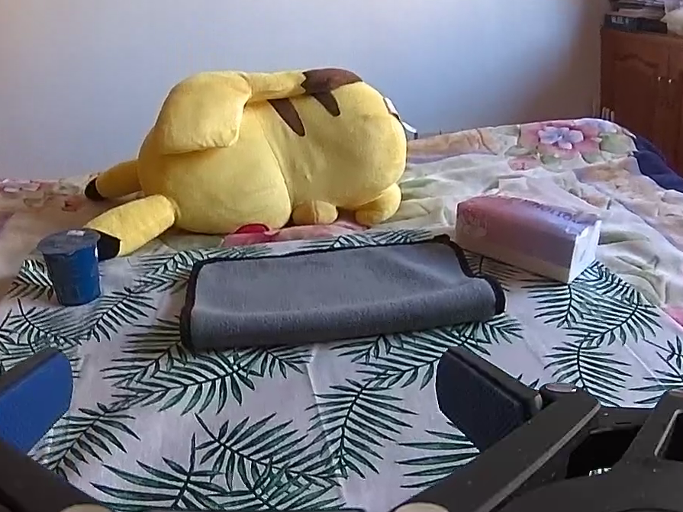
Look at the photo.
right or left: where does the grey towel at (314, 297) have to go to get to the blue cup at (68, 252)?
left
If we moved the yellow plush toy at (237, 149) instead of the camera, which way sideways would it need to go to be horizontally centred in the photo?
right
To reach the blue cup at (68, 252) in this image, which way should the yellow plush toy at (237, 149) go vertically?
down
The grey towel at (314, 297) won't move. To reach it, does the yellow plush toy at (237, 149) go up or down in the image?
down
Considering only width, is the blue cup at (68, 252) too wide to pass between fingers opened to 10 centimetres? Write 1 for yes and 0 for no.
0
